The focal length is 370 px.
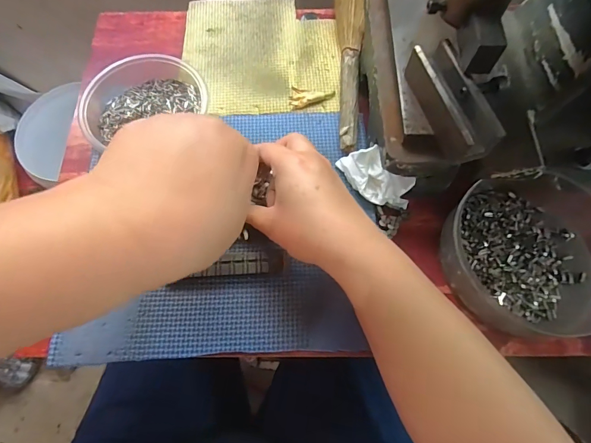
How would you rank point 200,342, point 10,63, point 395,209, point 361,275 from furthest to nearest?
point 10,63, point 395,209, point 200,342, point 361,275

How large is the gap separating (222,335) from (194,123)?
0.600 feet

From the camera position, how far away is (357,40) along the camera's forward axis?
40.5cm

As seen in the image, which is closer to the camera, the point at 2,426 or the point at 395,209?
the point at 395,209

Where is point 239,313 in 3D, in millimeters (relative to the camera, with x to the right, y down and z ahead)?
(-47, 77, 309)

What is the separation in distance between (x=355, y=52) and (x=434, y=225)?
20.3 cm

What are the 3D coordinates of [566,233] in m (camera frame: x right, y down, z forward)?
(0.245, 0.011, 0.344)

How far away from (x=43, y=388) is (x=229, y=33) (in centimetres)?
93.9

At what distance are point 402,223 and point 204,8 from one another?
34.8 cm

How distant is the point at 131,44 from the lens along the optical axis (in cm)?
43.5

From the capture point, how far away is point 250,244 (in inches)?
12.97

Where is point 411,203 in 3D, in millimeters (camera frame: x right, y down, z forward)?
(109, -17, 356)

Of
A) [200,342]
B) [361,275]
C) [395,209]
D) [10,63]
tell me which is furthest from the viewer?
[10,63]

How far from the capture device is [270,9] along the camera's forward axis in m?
0.443

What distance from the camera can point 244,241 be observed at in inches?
13.01

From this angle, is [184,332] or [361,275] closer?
[361,275]

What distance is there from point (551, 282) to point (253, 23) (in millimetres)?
407

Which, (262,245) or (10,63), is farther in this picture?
(10,63)

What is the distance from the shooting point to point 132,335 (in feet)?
0.981

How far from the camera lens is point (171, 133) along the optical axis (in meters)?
0.181

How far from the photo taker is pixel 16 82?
900 mm

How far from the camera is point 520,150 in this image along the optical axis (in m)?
0.296

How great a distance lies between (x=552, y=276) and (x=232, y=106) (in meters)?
0.339
